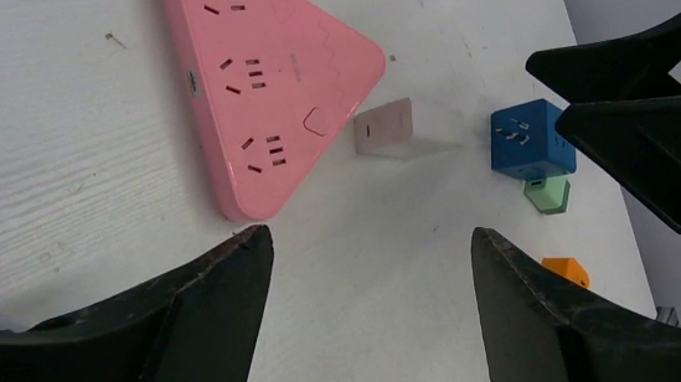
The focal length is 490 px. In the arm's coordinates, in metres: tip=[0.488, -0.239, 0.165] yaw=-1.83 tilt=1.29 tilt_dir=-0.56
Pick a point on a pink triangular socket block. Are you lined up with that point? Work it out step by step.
Pink triangular socket block: pixel (277, 73)
Where the gripper would land if it went straight down: (175, 270)
Offset right in the picture ≈ 0.024 m
Offset up in the picture ≈ 0.105 m
Picture right, in the arm's axes = (cos(yaw), sin(yaw)) = (cos(-1.83), sin(-1.83)) = (-0.256, -0.967)
Picture up, in the arm's axes = (-sin(yaw), cos(yaw)) = (0.967, -0.256)
Move = offset right * picture right + offset up * picture up = 0.024 * (-0.256, -0.967) + 0.105 * (0.967, -0.256) = (0.095, -0.050) m
Target = tip + move = (0.488, -0.239) + (0.095, -0.050) = (0.583, -0.289) m
Distance to move = sqrt(0.095^2 + (-0.050)^2) = 0.107 m
Lined up (within 0.02 m)? 0.107 >= 0.02, so no
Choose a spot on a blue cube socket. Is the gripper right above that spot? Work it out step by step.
Blue cube socket: pixel (527, 150)
Where the gripper would land if it went straight down: (175, 270)
Offset right in the picture ≈ 0.285 m
Offset up in the picture ≈ 0.127 m
Picture right, in the arm's axes = (cos(yaw), sin(yaw)) = (cos(-1.83), sin(-1.83)) = (-0.256, -0.967)
Picture up, in the arm's axes = (-sin(yaw), cos(yaw)) = (0.967, -0.256)
Move = offset right * picture right + offset up * picture up = 0.285 * (-0.256, -0.967) + 0.127 * (0.967, -0.256) = (0.050, -0.308) m
Target = tip + move = (0.488, -0.239) + (0.050, -0.308) = (0.538, -0.547) m
Distance to move = sqrt(0.050^2 + (-0.308)^2) = 0.312 m
Lined up (within 0.02 m)? 0.312 >= 0.02, so no
